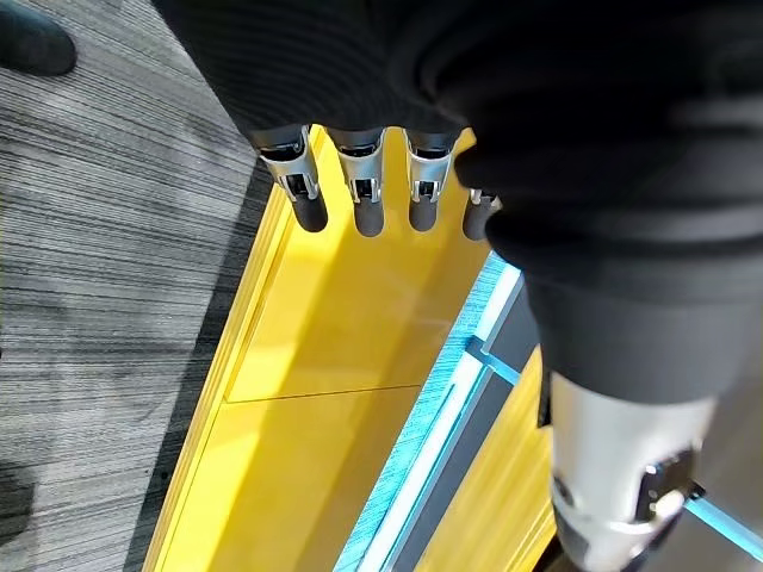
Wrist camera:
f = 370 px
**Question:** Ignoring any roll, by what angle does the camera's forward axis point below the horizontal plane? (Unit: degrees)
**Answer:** 43

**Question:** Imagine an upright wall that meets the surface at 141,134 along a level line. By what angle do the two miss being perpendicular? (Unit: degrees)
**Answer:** 0

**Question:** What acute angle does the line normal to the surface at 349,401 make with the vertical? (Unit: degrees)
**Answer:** 1

